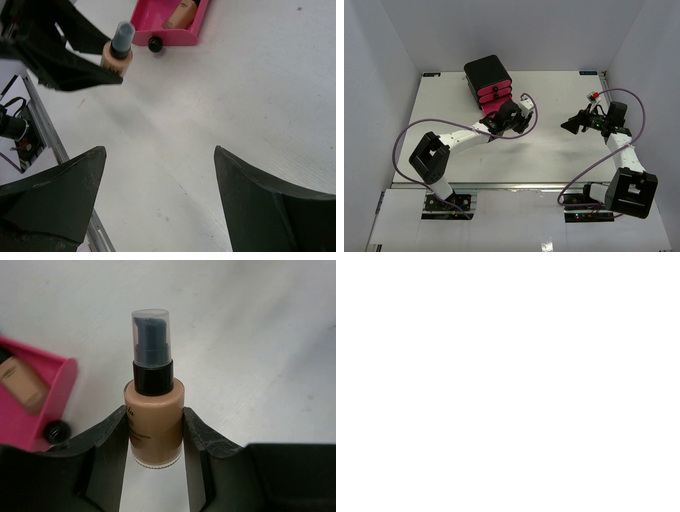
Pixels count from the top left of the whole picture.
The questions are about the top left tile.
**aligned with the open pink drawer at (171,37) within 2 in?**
no

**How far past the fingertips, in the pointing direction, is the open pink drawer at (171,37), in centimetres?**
29.9 cm

